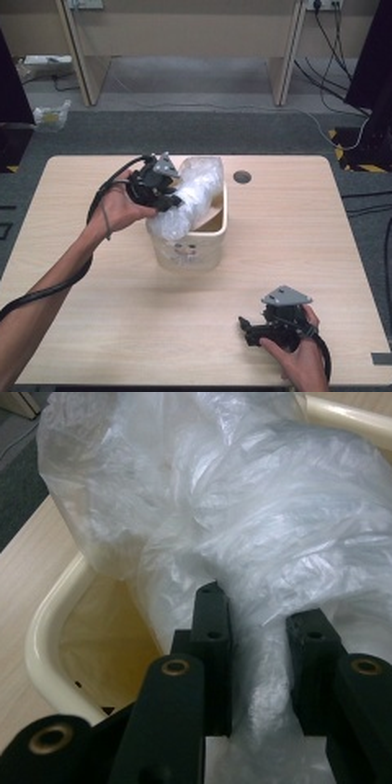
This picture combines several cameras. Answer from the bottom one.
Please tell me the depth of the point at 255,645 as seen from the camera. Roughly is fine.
About 9 cm.
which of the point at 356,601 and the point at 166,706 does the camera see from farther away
The point at 356,601.
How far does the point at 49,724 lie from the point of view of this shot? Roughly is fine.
About 6 cm.
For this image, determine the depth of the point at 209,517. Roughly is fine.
About 11 cm.
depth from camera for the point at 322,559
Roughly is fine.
About 9 cm.
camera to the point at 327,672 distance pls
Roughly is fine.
About 7 cm.
